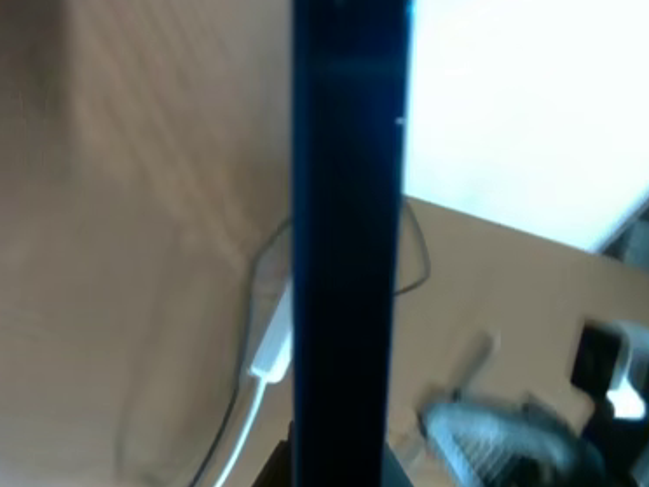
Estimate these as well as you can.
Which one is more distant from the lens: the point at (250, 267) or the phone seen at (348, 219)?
The point at (250, 267).
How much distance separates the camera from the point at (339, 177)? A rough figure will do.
5 centimetres.
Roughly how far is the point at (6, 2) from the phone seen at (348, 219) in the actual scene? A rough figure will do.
20 centimetres.
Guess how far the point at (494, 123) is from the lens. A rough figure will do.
77 centimetres.
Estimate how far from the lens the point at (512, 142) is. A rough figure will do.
80 centimetres.
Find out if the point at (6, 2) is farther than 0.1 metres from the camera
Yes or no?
Yes.
